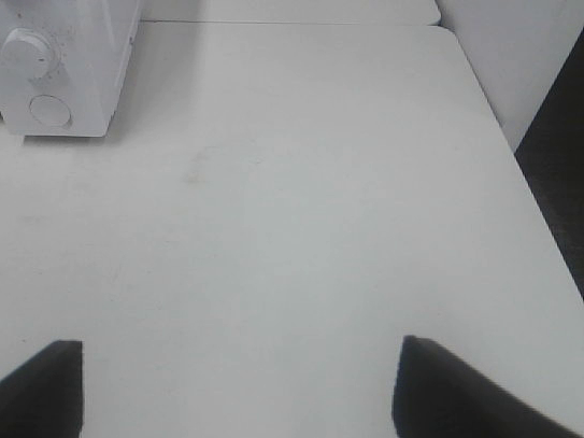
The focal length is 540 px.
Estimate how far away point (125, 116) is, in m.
0.559
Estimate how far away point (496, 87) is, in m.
0.580
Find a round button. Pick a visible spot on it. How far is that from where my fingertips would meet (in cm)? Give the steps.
Where the fingertips would meet: pixel (240, 378), depth ≈ 12.0 cm
Round button: pixel (50, 110), depth ≈ 48.9 cm
Forward = object depth - fingertip depth = 48.9 - 12.0 = 36.9 cm
Right of the fingertips ≈ -17.2 cm
Down from the fingertips ≈ -14.7 cm
Total distance = sqrt(forward^2 + right^2 + down^2) = sqrt(36.9^2 + (-17.2)^2 + (-14.7)^2) = 43.3 cm
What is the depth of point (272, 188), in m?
0.494
